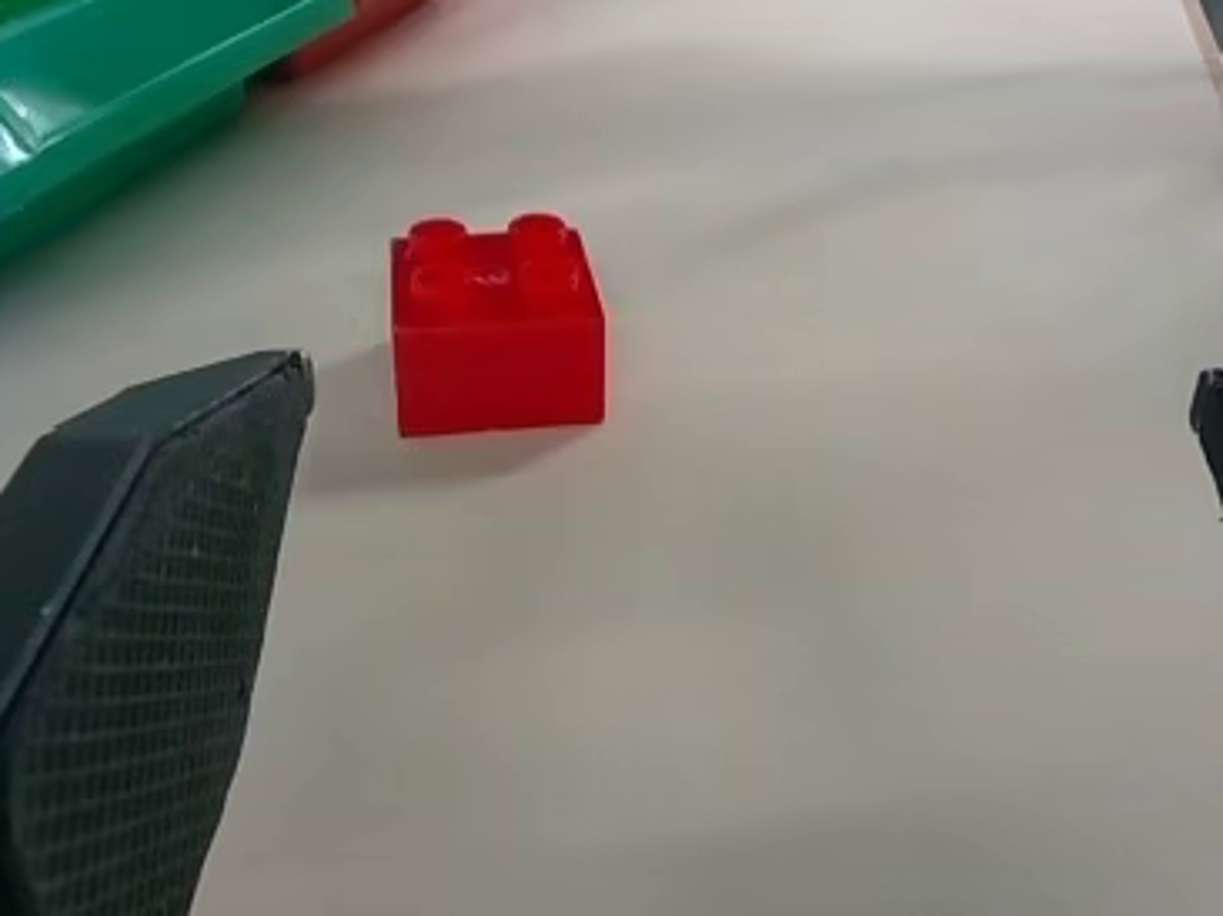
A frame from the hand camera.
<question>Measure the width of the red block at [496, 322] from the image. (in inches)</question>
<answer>about 1.2 in</answer>
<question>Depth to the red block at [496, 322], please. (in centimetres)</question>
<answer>about 19.7 cm</answer>
